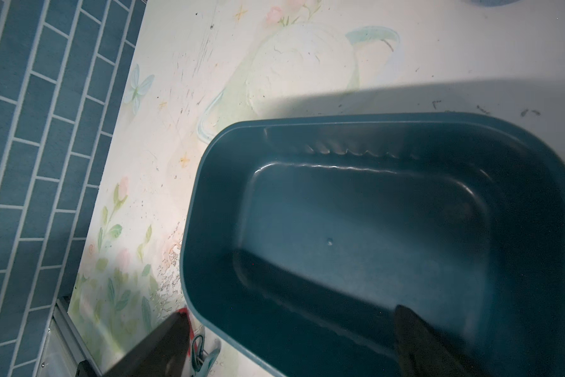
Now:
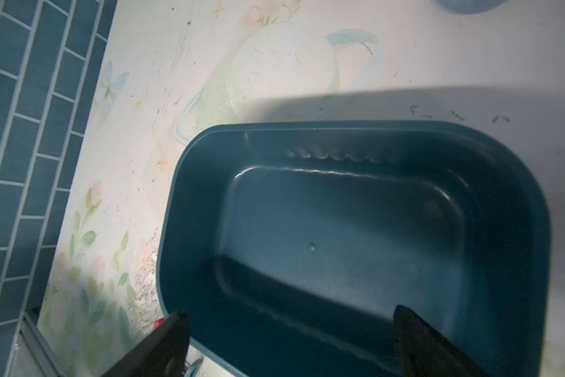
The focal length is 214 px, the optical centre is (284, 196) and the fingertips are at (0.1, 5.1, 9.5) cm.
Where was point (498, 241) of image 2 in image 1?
[527, 237]
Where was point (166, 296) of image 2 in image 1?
[189, 287]
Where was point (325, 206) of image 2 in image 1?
[343, 202]
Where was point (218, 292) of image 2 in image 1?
[237, 285]
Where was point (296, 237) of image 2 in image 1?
[314, 232]
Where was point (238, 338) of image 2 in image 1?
[256, 328]
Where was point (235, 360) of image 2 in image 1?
[254, 346]
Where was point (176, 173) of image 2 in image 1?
[200, 167]
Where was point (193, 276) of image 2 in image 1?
[213, 267]
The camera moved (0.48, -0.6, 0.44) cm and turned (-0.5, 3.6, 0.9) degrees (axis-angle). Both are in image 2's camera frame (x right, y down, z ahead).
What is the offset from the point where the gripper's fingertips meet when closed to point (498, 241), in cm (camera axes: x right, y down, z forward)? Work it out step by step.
Match in image 1: (527, 237)
Lens distortion: small
With the camera's turn undone = (527, 237) rotated by (0.5, -3.6, -0.9) degrees = (498, 229)
Parallax in y = 229 − 241 = -12 px
Pixels from centre = 229 − 196 = 33 px
Depth = (focal length × move down − pixels from centre × move ahead) / parallax = (214 × (-0.6) − 33 × 0.44) / (-12) = (-128.4 − 14.52) / (-12) = -142.92 / (-12) = 11.9 cm
Right of the camera ≈ 11.9 cm
Down from the camera ≈ 2.3 cm
Offset = (right, down, depth) − fingertips = (11.9, 2.3, 11.9) − (0.1, 5.1, 9.5) = (11.8, -2.8, 2.4) cm
Between the fingers? no
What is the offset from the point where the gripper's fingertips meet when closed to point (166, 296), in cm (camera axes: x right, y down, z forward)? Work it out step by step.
Match in image 1: (189, 287)
Lens distortion: small, but non-square pixels can throw off triangulation
Estimated depth ≈ 19.5 cm
Right of the camera ≈ -10.8 cm
Down from the camera ≈ 8.5 cm
Offset = (right, down, depth) − fingertips = (-10.8, 8.5, 19.5) − (0.1, 5.1, 9.5) = (-10.9, 3.4, 10.0) cm
Between the fingers? no
